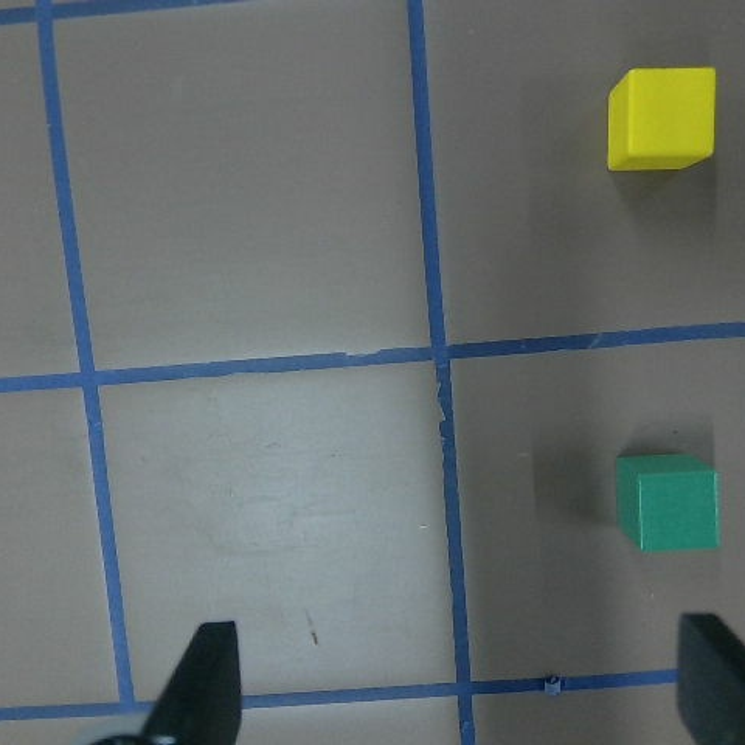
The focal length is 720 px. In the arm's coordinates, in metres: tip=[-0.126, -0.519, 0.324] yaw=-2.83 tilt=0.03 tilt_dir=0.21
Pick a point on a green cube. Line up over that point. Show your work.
Green cube: at (666, 492)
Where the gripper would land: (428, 409)
Offset right in the image ≈ 0.146 m
Offset up in the image ≈ -0.045 m
Image right, in the arm's axes = (cos(yaw), sin(yaw)) = (cos(-2.83), sin(-2.83)) = (-0.952, -0.307)
Image up, in the arm's axes = (-sin(yaw), cos(yaw)) = (0.307, -0.952)
Move = offset right * image right + offset up * image up = 0.146 * (-0.952, -0.307) + (-0.045) * (0.307, -0.952) = (-0.153, -0.002) m
Target = tip + move = (-0.126, -0.519) + (-0.153, -0.002) = (-0.279, -0.521) m
Distance to move = sqrt((-0.153)^2 + (-0.002)^2) = 0.153 m
Lined up before the move (within 0.02 m)? 0.153 >= 0.02, so no
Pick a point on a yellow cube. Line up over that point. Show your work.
Yellow cube: at (663, 107)
Where the gripper would land: (428, 409)
Offset right in the image ≈ 0.136 m
Offset up in the image ≈ 0.184 m
Image right, in the arm's axes = (cos(yaw), sin(yaw)) = (cos(-2.83), sin(-2.83)) = (-0.952, -0.307)
Image up, in the arm's axes = (-sin(yaw), cos(yaw)) = (0.307, -0.952)
Move = offset right * image right + offset up * image up = 0.136 * (-0.952, -0.307) + 0.184 * (0.307, -0.952) = (-0.073, -0.217) m
Target = tip + move = (-0.126, -0.519) + (-0.073, -0.217) = (-0.199, -0.736) m
Distance to move = sqrt((-0.073)^2 + (-0.217)^2) = 0.229 m
Lined up before the move (within 0.02 m)? 0.229 >= 0.02, so no
